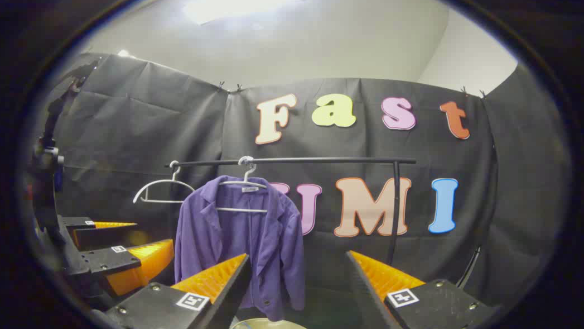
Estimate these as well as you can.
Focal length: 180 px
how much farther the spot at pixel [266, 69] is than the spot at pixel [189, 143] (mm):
329
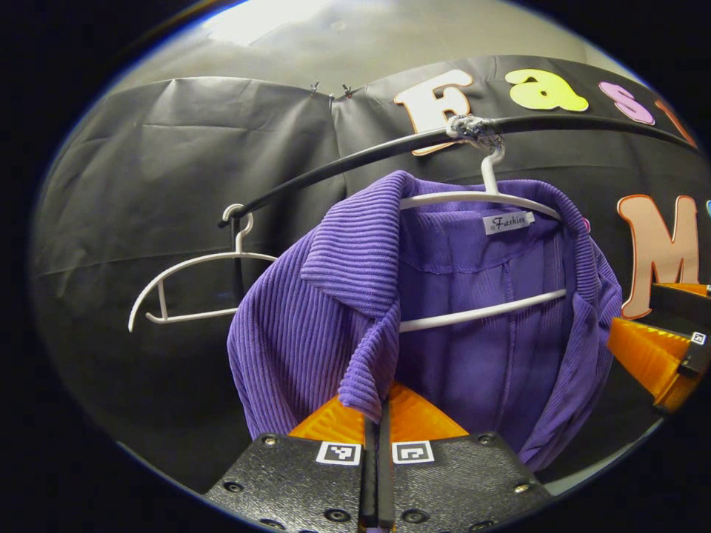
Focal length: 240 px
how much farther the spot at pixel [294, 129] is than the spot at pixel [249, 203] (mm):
289
